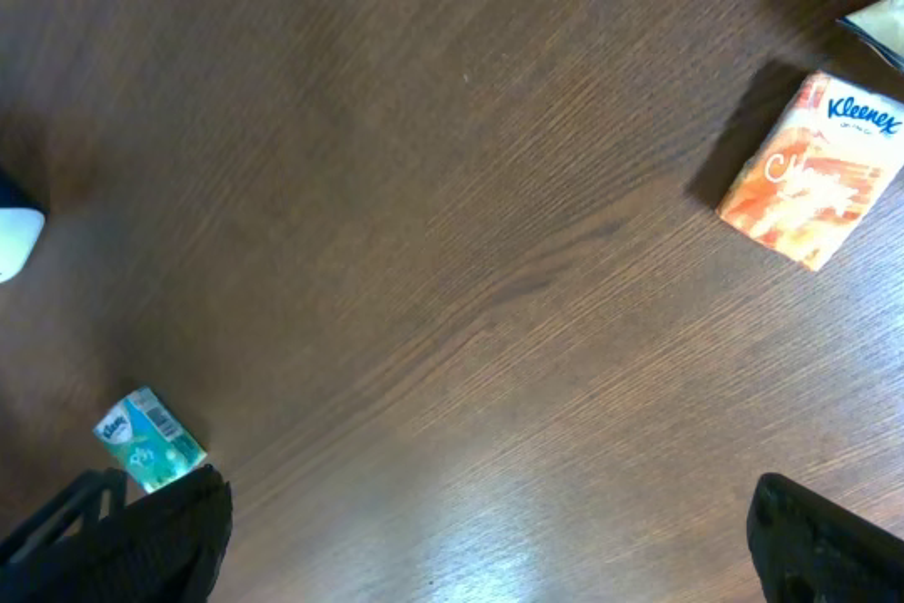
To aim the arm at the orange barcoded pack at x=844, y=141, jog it 153mm to the right and 37mm up.
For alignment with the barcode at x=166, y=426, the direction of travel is left.
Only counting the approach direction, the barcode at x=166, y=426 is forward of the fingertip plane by 276mm.
